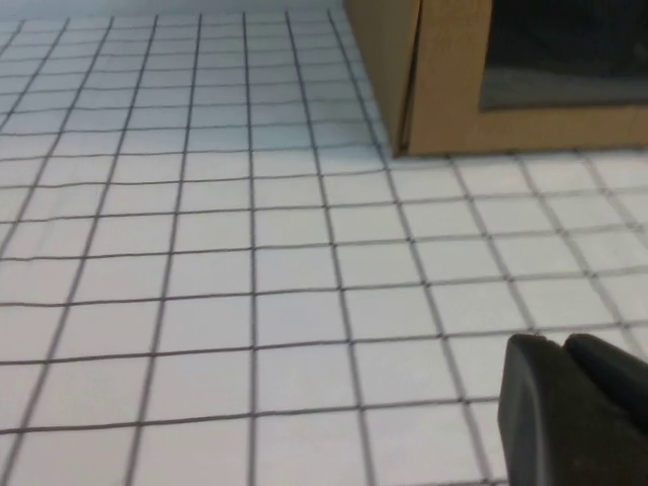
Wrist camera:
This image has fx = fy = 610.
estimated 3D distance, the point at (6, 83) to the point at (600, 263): 484 millimeters
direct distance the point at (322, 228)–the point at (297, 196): 37 millimeters
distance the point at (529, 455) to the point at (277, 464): 166 millimeters
